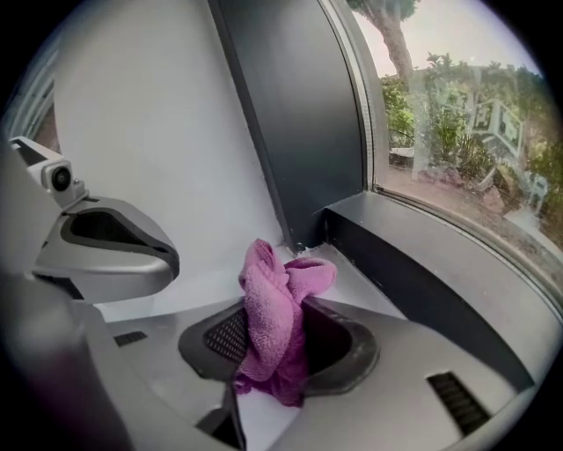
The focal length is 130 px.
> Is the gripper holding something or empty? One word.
Holding
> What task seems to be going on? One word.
Cleaning
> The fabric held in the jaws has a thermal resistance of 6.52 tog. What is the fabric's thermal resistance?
6.52 tog
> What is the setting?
Beside a window, with plants outside
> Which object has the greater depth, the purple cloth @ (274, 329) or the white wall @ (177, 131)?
the white wall
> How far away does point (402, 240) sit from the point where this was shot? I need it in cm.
7.6 centimeters
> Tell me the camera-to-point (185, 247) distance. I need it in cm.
15.4 centimeters
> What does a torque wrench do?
It tightens a bolt or nut to a set torque.
